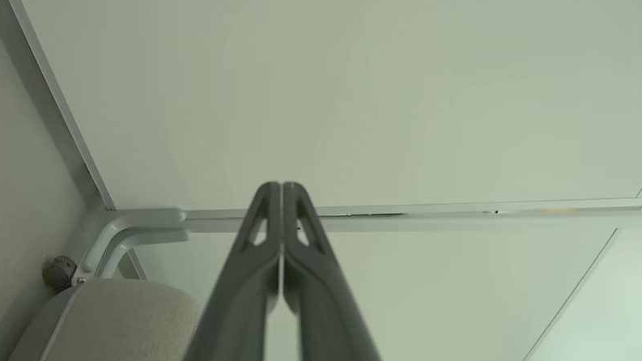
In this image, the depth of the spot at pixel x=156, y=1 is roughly 563 mm.
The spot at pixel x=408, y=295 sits 1053 mm from the camera.
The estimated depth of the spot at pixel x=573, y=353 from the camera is 1279 mm.
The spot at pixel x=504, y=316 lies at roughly 1130 mm from the camera.
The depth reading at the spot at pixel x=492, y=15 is 617 mm.
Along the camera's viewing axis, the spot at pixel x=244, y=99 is 680 mm out.
